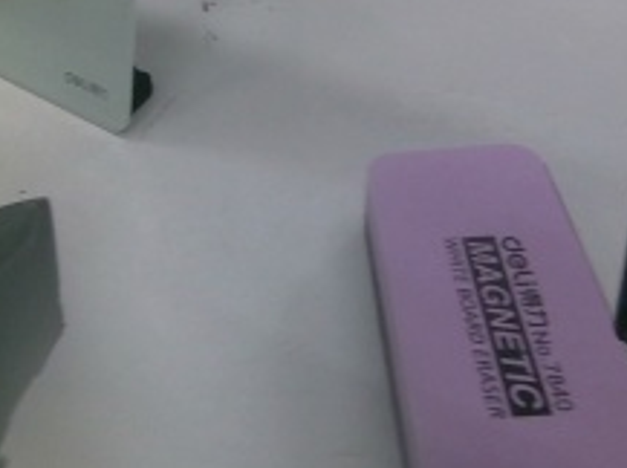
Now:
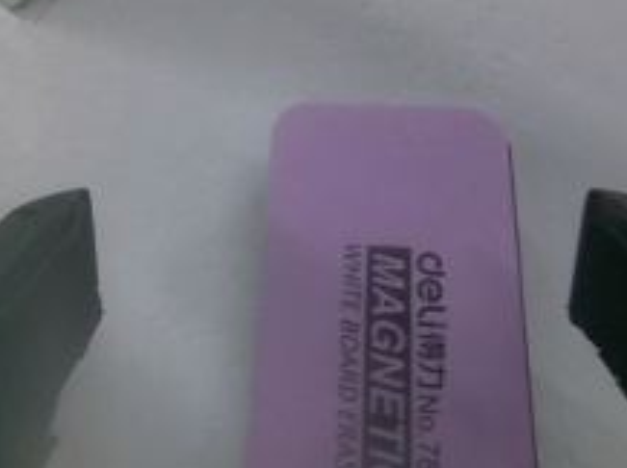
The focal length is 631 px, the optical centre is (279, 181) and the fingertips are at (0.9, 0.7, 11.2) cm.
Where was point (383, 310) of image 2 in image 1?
[486, 278]
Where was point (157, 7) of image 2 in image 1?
[237, 121]
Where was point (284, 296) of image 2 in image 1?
[407, 279]
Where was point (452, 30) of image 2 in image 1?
[469, 115]
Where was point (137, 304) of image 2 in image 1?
[265, 335]
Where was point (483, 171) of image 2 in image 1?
[532, 180]
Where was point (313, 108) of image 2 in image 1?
[394, 155]
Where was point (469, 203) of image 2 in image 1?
[528, 201]
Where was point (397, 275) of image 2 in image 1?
[489, 254]
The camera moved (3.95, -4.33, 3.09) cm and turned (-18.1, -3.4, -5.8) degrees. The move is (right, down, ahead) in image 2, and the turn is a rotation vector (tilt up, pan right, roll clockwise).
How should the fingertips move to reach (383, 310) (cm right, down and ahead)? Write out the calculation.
Match in image 1: (486, 278)
Lens distortion: small
Without the rotation = (486, 278) rotated by (18.1, 3.4, 5.8) degrees = (527, 100)
Shift in y = 100 - 310 = -210 px
Pixels from centre = 100 - 181 = -81 px
Depth = (focal length * move down - pixels from centre * move ahead) / shift = (631 * (-4.33) - (-81) * 3.09) / (-210) = (-2732.23 - (-250.29)) / (-210) = -2481.94 / (-210) = 11.8 cm
Right of the camera = (x - centre x) * depth / focal length = (383 - 279) * 11.8 / 631 = 1.9 cm
Down from the camera = (y - centre y) * depth / focal length = (310 - 181) * 11.8 / 631 = 2.4 cm
Offset = (right, down, depth) - fingertips = (1.9, 2.4, 11.8) - (0.9, 0.7, 11.2) = (1.0, 1.7, 0.6) cm
Between the fingers? no
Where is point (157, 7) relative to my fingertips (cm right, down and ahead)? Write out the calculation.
Match in image 1: (237, 121)
Lens distortion: small
Without the rotation = (237, 121) rotated by (18.1, 3.4, 5.8) degrees = (290, -96)
Shift in x = 290 - 157 = 133 px
Pixels from centre = 290 - 279 = 11 px
Depth = (focal length * move right - pixels from centre * move ahead) / shift = (631 * 3.95 - 11 * 3.09) / 133 = (2492.45 - 33.99) / 133 = 2458.46 / 133 = 18.5 cm
Right of the camera = (x - centre x) * depth / focal length = (157 - 279) * 18.5 / 631 = -3.6 cm
Down from the camera = (y - centre y) * depth / focal length = (7 - 181) * 18.5 / 631 = -5.1 cm
Offset = (right, down, depth) - fingertips = (-3.6, -5.1, 18.5) - (0.9, 0.7, 11.2) = (-4.5, -5.8, 7.3) cm
Between the fingers? no
